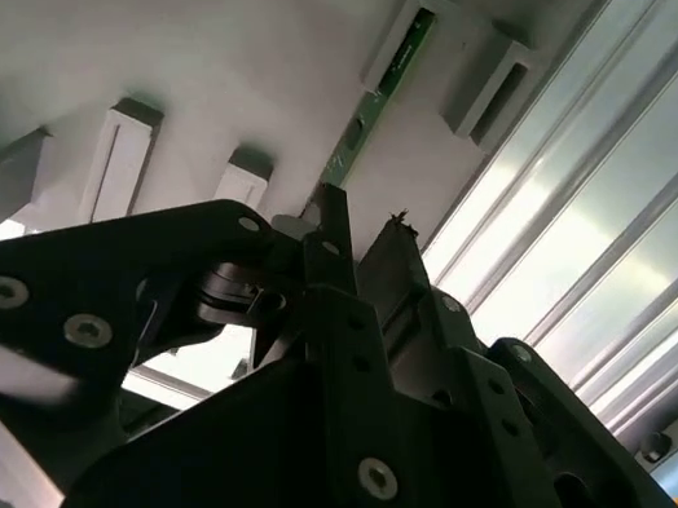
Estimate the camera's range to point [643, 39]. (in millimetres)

190 millimetres

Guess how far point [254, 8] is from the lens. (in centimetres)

17.8 centimetres

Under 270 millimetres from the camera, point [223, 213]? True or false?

true

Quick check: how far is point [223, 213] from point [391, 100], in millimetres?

90 millimetres

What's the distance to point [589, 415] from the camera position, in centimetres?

10.5 centimetres

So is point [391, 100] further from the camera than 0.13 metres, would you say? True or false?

true

